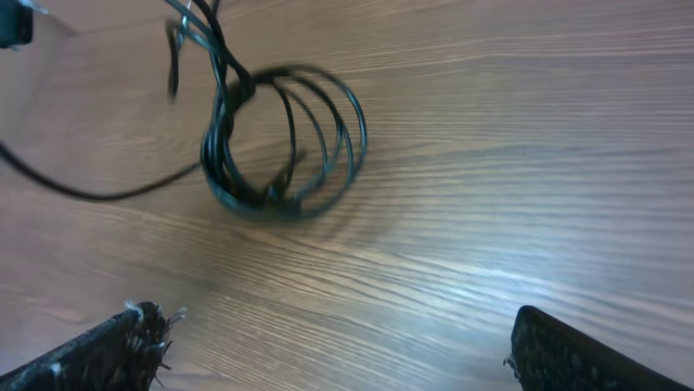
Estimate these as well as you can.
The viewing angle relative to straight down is 30 degrees.
